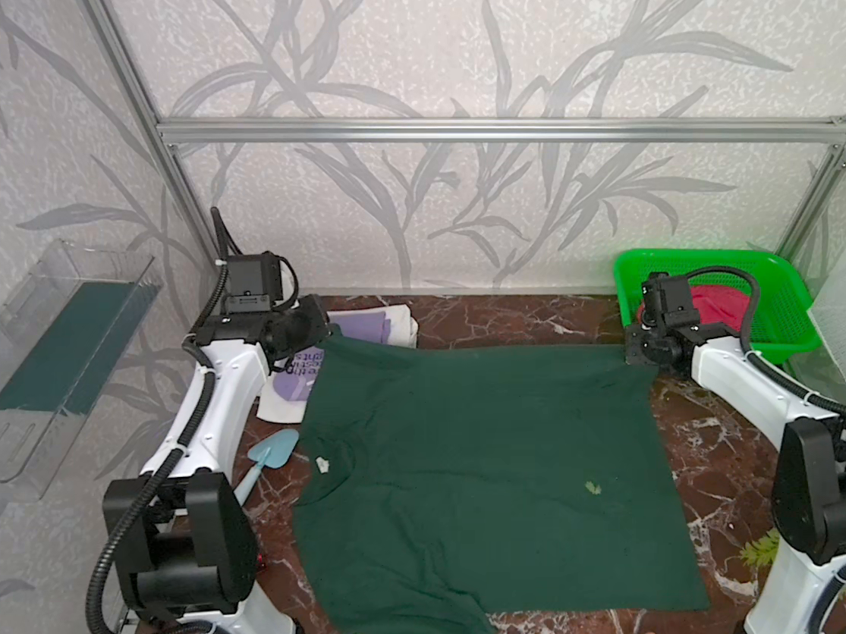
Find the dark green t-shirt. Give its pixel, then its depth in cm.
(416, 531), 89.1 cm
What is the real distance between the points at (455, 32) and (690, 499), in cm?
84.5
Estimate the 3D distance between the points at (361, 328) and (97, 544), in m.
0.549
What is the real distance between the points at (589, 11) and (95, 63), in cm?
75.2
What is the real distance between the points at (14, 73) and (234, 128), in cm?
31.1
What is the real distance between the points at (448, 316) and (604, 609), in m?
0.640
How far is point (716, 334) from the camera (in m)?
0.697
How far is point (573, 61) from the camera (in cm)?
91.3
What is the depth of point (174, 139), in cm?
96.9
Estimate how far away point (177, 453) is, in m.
0.481
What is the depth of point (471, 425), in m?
1.016
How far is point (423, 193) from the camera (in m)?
1.100
